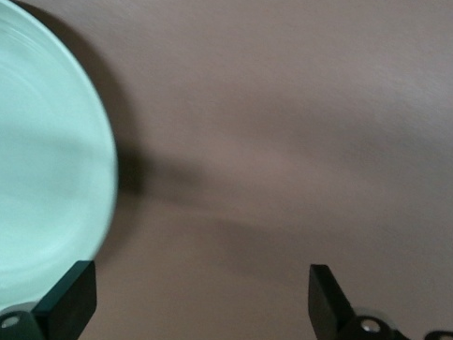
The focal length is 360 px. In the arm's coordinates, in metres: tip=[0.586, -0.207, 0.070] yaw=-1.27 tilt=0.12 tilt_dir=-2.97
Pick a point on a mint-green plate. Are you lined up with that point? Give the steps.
Mint-green plate: at (20, 159)
Spot straight below the gripper: (211, 219)
Gap right in the image ≈ -0.119 m
Gap up in the image ≈ 0.042 m
Image right, in the arm's axes = (cos(yaw), sin(yaw)) = (cos(-1.27), sin(-1.27)) = (0.296, -0.955)
Image up, in the arm's axes = (-sin(yaw), cos(yaw)) = (0.955, 0.296)
Move = gap right * image right + gap up * image up = -0.119 * (0.296, -0.955) + 0.042 * (0.955, 0.296) = (0.005, 0.126) m
Goal = tip + move = (0.586, -0.207) + (0.005, 0.126) = (0.591, -0.081) m
Distance to move = sqrt(0.005^2 + 0.126^2) = 0.126 m
Lined up (within 0.02 m)? 0.126 >= 0.02, so no
